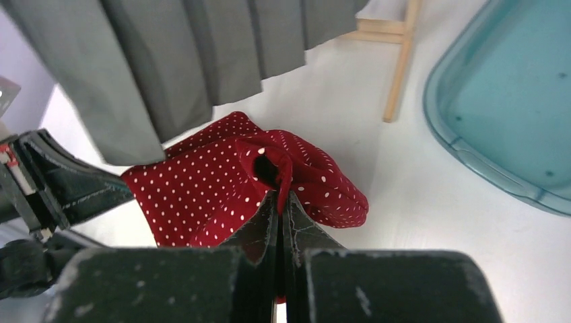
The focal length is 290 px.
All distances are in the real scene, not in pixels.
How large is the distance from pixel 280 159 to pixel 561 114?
44.9cm

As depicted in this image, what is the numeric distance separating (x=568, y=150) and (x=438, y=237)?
19.7cm

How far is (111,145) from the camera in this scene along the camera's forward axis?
30.6cm

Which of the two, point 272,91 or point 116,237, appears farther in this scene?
point 116,237

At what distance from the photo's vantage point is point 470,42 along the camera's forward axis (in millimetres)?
375

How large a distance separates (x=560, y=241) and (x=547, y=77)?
0.22m

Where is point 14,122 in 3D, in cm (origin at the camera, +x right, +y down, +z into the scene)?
(-64.5, -9.5, 69.1)

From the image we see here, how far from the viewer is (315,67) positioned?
1.658 ft

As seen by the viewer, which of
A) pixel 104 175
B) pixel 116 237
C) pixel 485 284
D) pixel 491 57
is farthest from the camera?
pixel 116 237

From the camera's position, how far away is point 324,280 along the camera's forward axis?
3.2cm

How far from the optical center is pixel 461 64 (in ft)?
1.30

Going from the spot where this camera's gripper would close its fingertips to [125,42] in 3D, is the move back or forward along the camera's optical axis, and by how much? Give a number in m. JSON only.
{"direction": "forward", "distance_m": 0.103}

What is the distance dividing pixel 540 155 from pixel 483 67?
144mm

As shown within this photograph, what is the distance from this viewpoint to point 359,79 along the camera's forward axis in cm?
47.8

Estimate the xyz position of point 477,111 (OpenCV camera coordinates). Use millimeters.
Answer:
(278, -74, 416)

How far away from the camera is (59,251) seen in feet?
1.82

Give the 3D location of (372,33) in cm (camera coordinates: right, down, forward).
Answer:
(14.5, -21.3, 47.8)

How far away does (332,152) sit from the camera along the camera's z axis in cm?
46.9

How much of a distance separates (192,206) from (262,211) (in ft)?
0.79

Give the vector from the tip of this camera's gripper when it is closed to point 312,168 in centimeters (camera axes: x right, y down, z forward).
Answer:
(1.7, -1.4, 0.2)

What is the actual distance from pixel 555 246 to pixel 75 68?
1.845ft

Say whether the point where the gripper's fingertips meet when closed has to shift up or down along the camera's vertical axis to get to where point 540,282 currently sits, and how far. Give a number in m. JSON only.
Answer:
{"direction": "down", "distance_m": 0.133}

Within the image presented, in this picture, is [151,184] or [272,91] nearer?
[151,184]

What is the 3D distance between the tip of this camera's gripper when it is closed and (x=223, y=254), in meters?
0.12

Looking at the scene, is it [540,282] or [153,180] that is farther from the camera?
[540,282]

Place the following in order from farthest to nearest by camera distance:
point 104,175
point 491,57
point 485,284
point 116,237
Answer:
point 116,237 > point 491,57 > point 104,175 > point 485,284

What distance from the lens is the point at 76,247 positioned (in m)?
0.58
